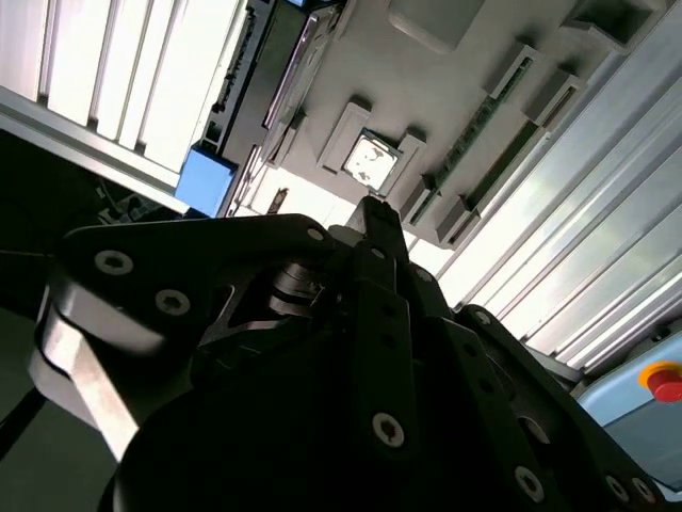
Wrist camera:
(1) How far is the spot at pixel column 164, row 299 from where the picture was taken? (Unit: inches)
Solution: 2.9in
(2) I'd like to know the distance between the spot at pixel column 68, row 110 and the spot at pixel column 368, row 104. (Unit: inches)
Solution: 9.3in
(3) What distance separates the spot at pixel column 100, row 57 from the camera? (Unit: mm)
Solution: 305mm
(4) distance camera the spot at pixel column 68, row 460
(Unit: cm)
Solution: 132.1cm
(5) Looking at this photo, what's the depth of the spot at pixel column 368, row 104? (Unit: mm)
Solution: 302mm
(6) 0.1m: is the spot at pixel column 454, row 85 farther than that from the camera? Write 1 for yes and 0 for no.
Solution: 1
